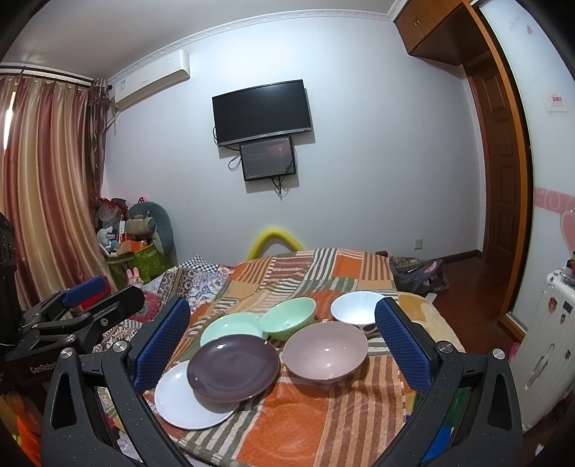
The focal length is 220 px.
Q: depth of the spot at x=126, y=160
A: 166.5 cm
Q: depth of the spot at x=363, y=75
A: 134.2 cm
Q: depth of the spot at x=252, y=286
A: 89.3 cm
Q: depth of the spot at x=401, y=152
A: 149.8 cm
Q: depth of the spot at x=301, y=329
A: 42.7 cm
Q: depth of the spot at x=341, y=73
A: 135.5 cm
